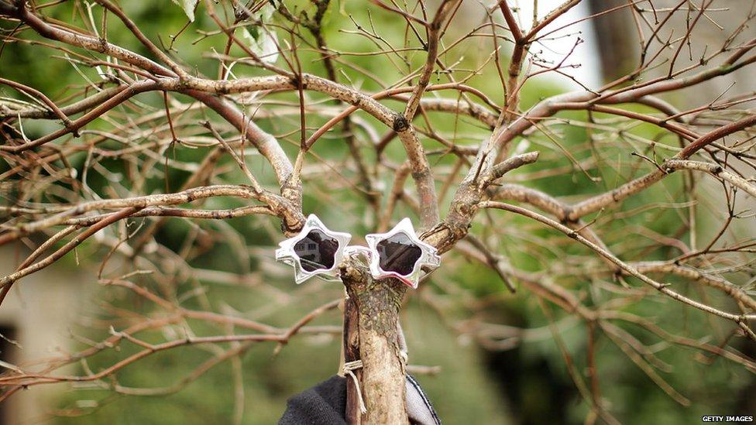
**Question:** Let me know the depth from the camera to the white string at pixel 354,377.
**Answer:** 77.8 cm

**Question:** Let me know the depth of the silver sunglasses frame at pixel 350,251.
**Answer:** 78.1 cm

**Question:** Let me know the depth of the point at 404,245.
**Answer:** 77.2 cm

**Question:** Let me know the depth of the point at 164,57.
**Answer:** 80.2 cm

